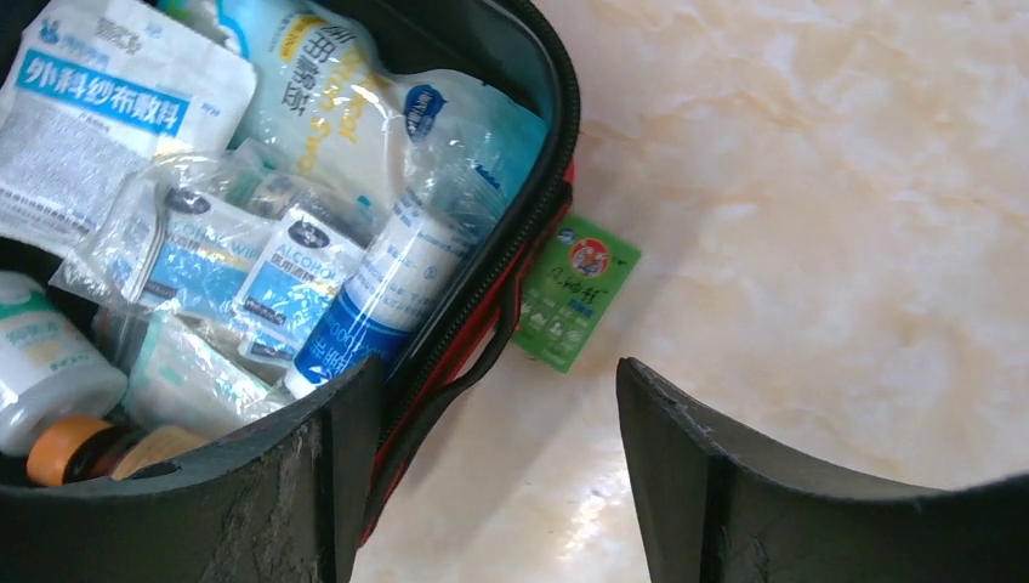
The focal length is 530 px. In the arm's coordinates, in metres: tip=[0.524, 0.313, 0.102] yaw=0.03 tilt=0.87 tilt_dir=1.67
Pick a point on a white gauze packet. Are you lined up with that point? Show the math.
White gauze packet: pixel (126, 91)
Where the gripper would land, going straight down: (519, 343)
Gap right in the image ≈ -0.156 m
Gap up in the image ≈ 0.102 m
Image right, in the arm's axes = (cos(yaw), sin(yaw)) = (cos(0.03), sin(0.03)) = (1.000, 0.030)
Image up, in the arm's axes = (-sin(yaw), cos(yaw)) = (-0.030, 1.000)
Move = gap right × image right + gap up × image up = -0.156 × (1.000, 0.030) + 0.102 × (-0.030, 1.000) = (-0.159, 0.097) m
Target = tip + move = (0.524, 0.313) + (-0.159, 0.097) = (0.365, 0.410) m
Length of the move = √((-0.159)² + 0.097²) = 0.186 m
Lined up (within 0.02 m)? 0.186 ≥ 0.02, so no
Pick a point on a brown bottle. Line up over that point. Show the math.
Brown bottle: pixel (87, 448)
Where the gripper would land, going straight down: (519, 343)
Gap right in the image ≈ -0.163 m
Gap up in the image ≈ -0.039 m
Image right, in the arm's axes = (cos(yaw), sin(yaw)) = (cos(0.03), sin(0.03)) = (1.000, 0.030)
Image up, in the arm's axes = (-sin(yaw), cos(yaw)) = (-0.030, 1.000)
Move = gap right × image right + gap up × image up = -0.163 × (1.000, 0.030) + (-0.039) × (-0.030, 1.000) = (-0.162, -0.044) m
Target = tip + move = (0.524, 0.313) + (-0.162, -0.044) = (0.362, 0.269) m
Length of the move = √((-0.162)² + (-0.044)²) = 0.168 m
Lined up before moving (within 0.02 m)? 0.168 ≥ 0.02, so no
